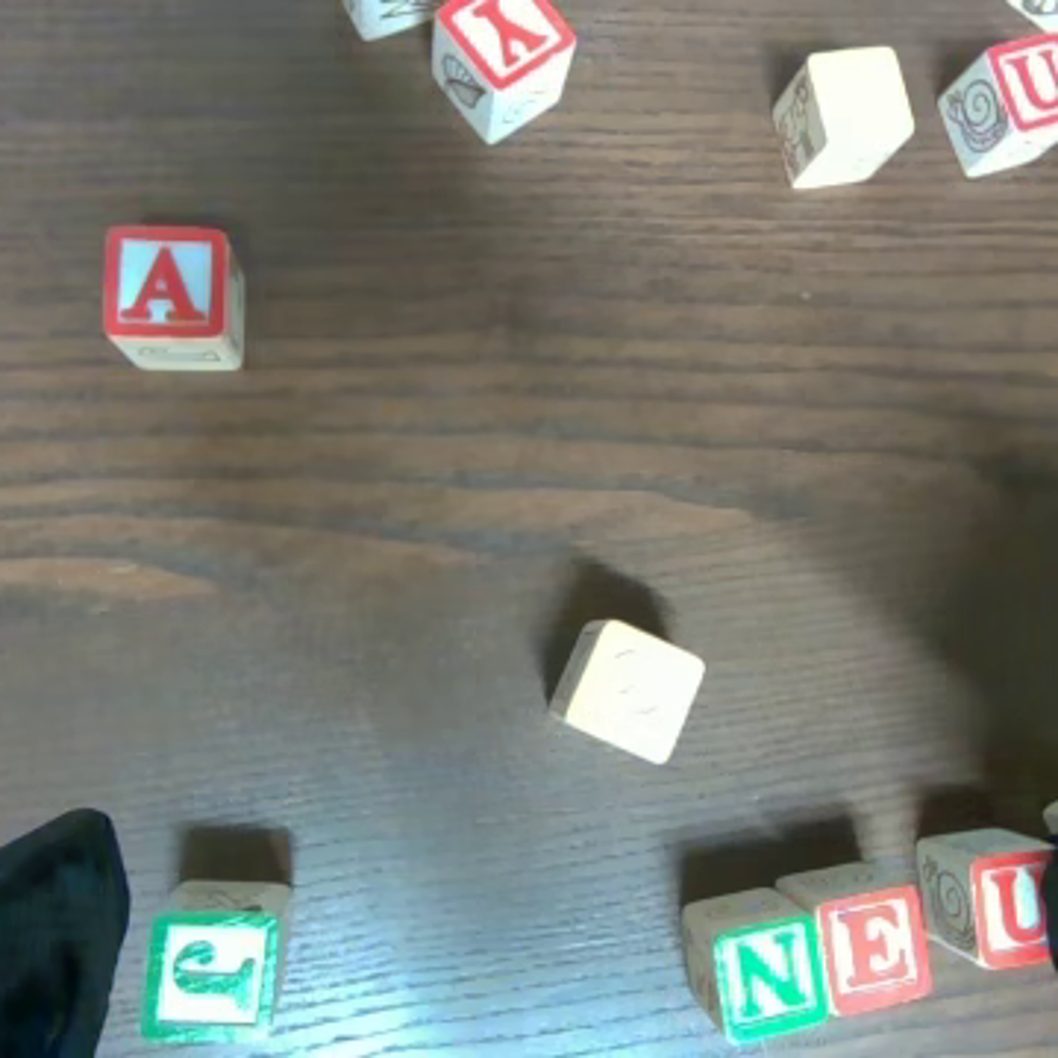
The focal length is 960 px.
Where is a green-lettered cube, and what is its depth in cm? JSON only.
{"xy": [221, 930], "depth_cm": 22.9}
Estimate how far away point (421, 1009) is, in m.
0.265
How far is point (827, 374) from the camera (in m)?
0.309
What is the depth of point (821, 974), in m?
0.256
